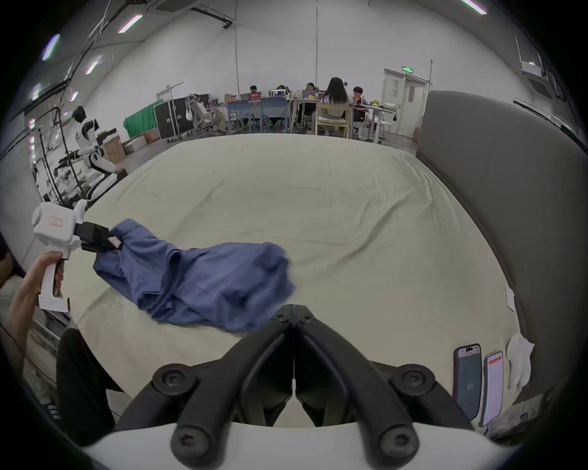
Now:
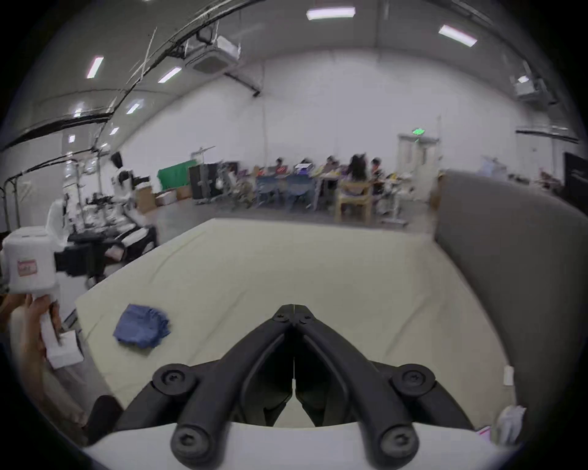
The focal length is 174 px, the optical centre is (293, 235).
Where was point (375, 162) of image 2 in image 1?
[356, 90]
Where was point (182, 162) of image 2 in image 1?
[148, 105]
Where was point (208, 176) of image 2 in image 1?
[176, 112]
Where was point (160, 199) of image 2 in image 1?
[128, 147]
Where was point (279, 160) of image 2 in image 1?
[253, 87]
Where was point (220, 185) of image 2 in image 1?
[189, 118]
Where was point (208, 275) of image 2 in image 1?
[170, 183]
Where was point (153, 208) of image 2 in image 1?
[123, 158]
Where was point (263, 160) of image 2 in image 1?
[236, 90]
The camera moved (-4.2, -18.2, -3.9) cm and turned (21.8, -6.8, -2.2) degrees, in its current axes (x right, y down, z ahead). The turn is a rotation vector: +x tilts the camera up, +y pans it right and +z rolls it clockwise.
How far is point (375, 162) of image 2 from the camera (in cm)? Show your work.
In image 1: (356, 90)
Lens distortion: too large to triangulate
Depth by eye ≈ 374.2 cm
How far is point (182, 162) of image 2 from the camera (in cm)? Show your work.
In image 1: (148, 105)
Lens distortion: too large to triangulate
Depth by eye ≈ 708.4 cm
